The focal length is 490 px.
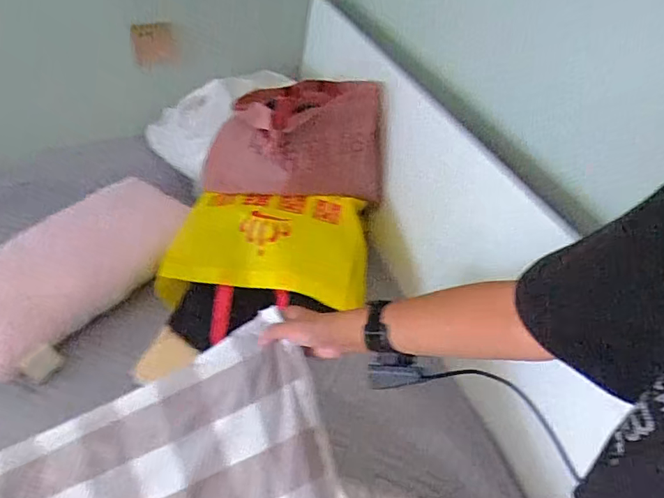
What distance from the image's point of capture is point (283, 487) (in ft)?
1.977

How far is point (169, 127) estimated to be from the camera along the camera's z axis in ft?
3.802

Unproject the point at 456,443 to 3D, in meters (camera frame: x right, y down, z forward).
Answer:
(0.209, 0.325, 0.809)

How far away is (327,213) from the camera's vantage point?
3.116 ft

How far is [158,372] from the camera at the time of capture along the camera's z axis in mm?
860

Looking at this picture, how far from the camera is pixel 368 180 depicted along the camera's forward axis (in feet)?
3.210

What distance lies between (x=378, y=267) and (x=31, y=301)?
637 millimetres

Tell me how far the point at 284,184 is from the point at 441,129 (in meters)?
0.311

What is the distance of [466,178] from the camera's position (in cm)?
87.3

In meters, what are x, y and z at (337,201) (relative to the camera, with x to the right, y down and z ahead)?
(0.013, -0.095, 0.981)

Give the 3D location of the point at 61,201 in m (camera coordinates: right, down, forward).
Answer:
(-0.720, -0.125, 1.335)

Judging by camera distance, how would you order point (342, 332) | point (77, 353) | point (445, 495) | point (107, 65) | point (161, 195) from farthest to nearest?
point (107, 65), point (161, 195), point (77, 353), point (445, 495), point (342, 332)

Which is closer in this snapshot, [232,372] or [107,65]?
[232,372]

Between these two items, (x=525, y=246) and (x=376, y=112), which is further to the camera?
(x=376, y=112)

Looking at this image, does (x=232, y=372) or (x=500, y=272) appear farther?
(x=500, y=272)

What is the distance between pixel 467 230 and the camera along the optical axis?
912mm

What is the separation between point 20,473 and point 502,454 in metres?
0.704

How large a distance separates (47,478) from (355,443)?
433 millimetres

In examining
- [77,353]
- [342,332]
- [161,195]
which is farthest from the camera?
[161,195]

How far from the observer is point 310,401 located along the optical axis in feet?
2.079

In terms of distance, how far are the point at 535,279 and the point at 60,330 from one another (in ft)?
2.619

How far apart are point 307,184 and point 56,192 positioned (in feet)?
2.547

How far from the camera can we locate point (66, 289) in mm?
894
